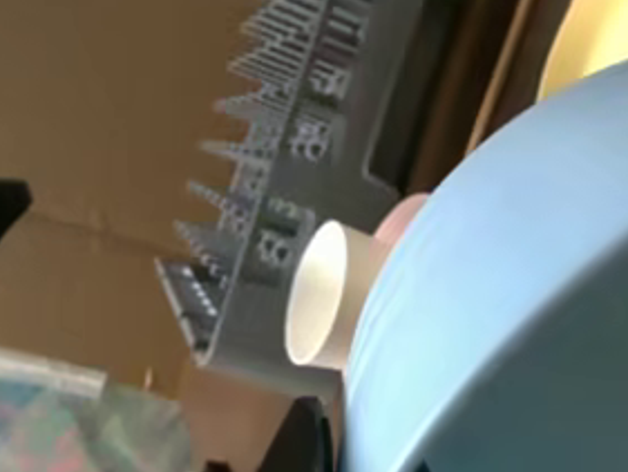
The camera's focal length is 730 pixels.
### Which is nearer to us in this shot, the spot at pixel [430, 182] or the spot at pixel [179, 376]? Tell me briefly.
The spot at pixel [430, 182].

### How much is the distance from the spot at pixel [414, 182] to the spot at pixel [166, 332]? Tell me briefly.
Just about 64.5 cm.

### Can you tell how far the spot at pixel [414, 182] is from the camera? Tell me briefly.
52.6 cm or so.

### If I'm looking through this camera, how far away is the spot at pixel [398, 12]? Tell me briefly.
It's roughly 52.4 cm from the lens.

